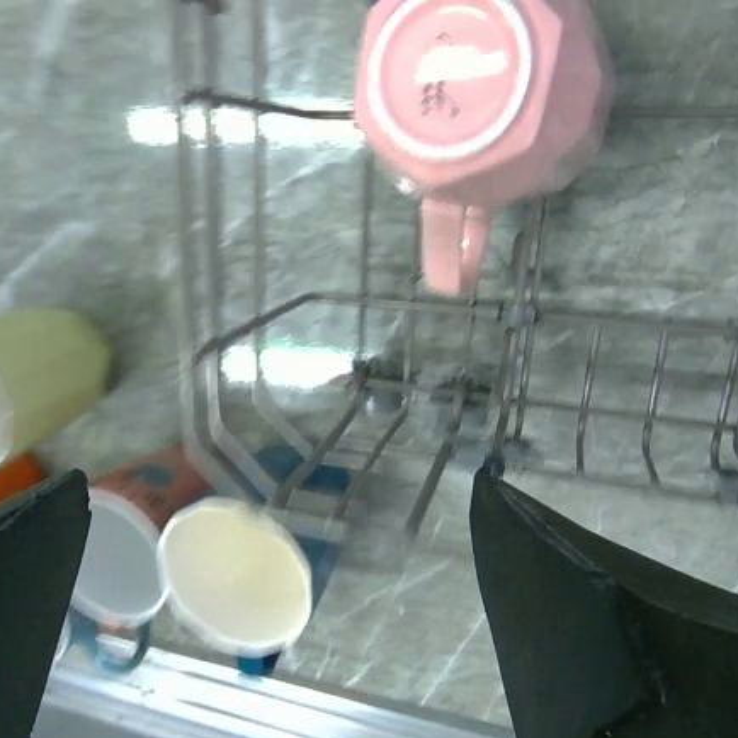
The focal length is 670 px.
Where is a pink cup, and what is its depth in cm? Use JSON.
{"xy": [480, 94], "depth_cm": 18.7}
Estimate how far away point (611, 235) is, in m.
0.324
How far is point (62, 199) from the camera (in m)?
0.422
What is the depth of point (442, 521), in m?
0.404
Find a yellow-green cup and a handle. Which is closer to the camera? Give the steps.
Yellow-green cup: pixel (45, 349), depth: about 37.8 cm
Handle: pixel (453, 228), depth: about 23.8 cm
Depths: 23.8 < 37.8
Answer: handle
